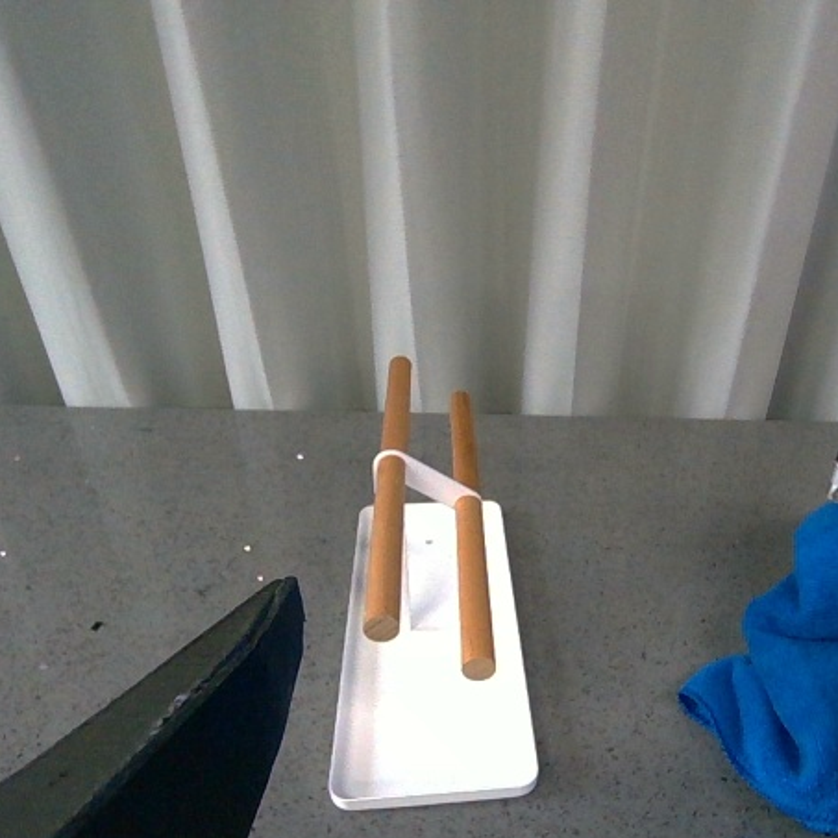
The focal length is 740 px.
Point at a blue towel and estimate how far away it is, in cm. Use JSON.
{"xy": [814, 720], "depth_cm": 34.2}
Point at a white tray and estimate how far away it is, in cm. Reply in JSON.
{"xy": [428, 735], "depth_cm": 40.8}
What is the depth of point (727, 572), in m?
0.541
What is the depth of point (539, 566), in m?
0.539
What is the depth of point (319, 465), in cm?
64.0
